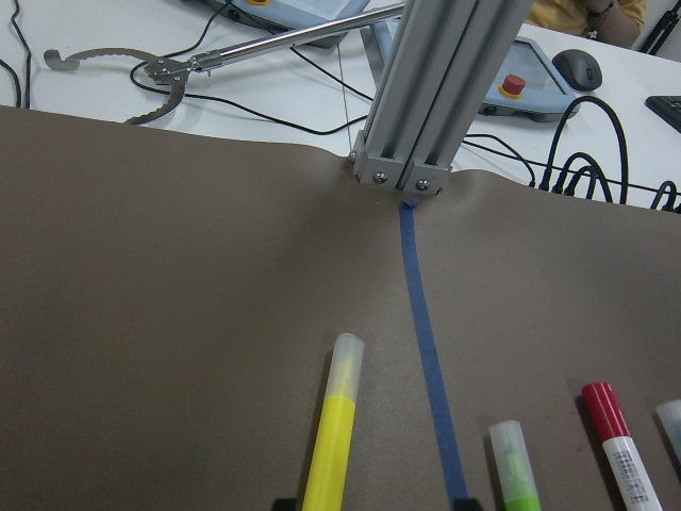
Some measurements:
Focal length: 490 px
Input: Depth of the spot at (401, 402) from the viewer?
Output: ~9.8 inches
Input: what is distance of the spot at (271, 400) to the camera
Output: ~9.2 inches
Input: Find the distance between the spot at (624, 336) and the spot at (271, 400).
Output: ~9.2 inches
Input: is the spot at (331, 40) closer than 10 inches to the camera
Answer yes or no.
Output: No
